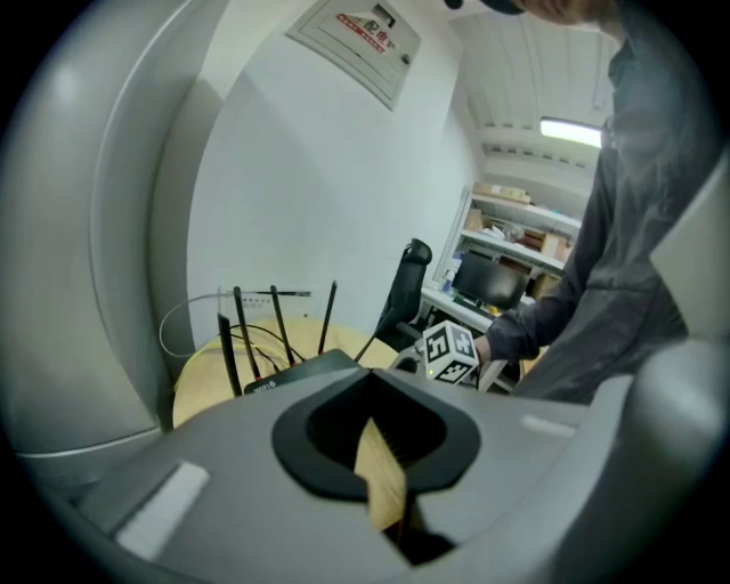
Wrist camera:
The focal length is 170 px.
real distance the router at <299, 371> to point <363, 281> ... 21 inches
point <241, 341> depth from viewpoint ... 15 inches
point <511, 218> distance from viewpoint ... 57 inches
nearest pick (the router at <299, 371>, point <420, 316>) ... the router at <299, 371>
